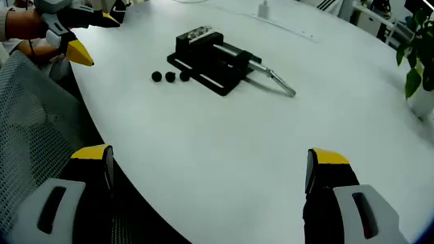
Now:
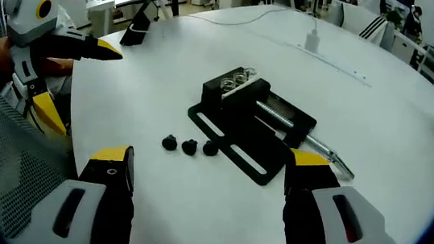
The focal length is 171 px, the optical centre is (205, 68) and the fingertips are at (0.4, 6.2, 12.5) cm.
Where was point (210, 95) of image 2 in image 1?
[181, 43]
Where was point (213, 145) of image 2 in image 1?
[187, 75]
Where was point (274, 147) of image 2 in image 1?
[229, 72]
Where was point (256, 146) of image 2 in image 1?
[216, 73]
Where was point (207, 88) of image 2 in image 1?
[179, 39]
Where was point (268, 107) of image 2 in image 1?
[222, 47]
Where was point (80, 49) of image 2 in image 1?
[87, 19]
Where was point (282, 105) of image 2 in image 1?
[233, 48]
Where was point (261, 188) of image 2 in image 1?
[222, 98]
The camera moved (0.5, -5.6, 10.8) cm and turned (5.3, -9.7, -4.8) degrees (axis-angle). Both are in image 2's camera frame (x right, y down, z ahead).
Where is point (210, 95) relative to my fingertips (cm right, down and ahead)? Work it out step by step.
Match in image 1: (181, 43)
Lens distortion: small
Corrected for the turn = (181, 43) rotated by (-5.3, 9.7, 4.8) degrees = (212, 58)
Disparity in y = 58 - 95 = -37 px
Pixels from centre = 58 - 68 = -10 px
Depth = (focal length * move down - pixels from centre * move ahead) / disparity = (171 * (-5.6) - (-10) * 10.8) / (-37) = (-957.6 - (-108)) / (-37) = -849.6 / (-37) = 23.0 cm
Right of the camera = (x - centre x) * depth / focal length = (210 - 205) * 23.0 / 171 = 0.7 cm
Down from the camera = (y - centre y) * depth / focal length = (95 - 68) * 23.0 / 171 = 3.6 cm
Offset = (right, down, depth) - fingertips = (0.7, 3.6, 23.0) - (0.4, 6.2, 12.5) = (0.3, -2.6, 10.5) cm
Is that point where the fingertips would close? no
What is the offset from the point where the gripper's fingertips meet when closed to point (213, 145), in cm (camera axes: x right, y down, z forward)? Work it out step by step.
Match in image 1: (187, 75)
Lens distortion: too large to triangulate
Estimated depth ~ 18.7 cm
Right of the camera ~ 0.9 cm
Down from the camera ~ 9.1 cm
Offset = (right, down, depth) - fingertips = (0.9, 9.1, 18.7) - (0.4, 6.2, 12.5) = (0.5, 2.9, 6.2) cm
Is that point where the fingertips would close? no
